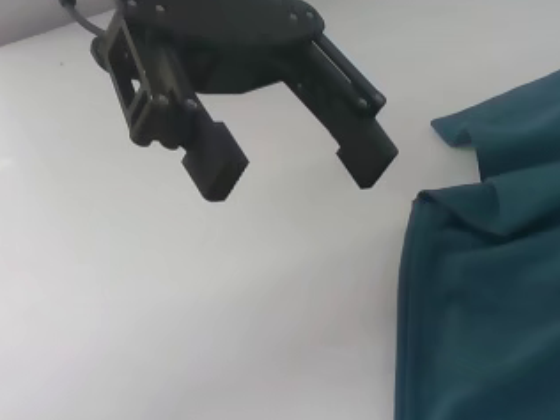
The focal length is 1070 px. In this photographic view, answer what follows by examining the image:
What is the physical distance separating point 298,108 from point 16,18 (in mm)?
296

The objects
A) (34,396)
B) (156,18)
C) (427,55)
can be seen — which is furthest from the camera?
(427,55)

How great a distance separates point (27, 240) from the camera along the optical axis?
0.611 m

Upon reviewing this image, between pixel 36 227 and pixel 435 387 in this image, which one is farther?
pixel 36 227

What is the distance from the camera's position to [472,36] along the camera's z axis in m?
0.659

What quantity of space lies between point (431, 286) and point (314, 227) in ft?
0.280

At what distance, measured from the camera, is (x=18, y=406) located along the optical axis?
1.655ft

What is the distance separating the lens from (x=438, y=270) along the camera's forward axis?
0.495 m

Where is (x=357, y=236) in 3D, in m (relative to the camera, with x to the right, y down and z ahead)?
(0.039, 0.013, 0.537)

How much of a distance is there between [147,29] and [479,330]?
191 millimetres

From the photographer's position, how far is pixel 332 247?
1.758 ft

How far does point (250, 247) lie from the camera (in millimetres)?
554

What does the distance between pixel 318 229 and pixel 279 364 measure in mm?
93

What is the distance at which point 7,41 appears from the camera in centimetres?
84.5

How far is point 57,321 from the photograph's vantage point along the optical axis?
54.6 centimetres

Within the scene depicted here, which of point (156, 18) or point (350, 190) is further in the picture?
point (350, 190)

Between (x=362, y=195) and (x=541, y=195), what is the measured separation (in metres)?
0.099

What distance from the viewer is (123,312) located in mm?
539

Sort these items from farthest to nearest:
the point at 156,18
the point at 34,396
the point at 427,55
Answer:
1. the point at 427,55
2. the point at 34,396
3. the point at 156,18

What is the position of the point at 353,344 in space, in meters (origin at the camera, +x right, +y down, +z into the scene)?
(0.033, 0.060, 0.478)

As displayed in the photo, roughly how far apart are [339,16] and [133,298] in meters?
0.276

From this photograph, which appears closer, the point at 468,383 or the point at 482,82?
the point at 468,383

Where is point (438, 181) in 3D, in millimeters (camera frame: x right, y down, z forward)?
(82, -15, 555)
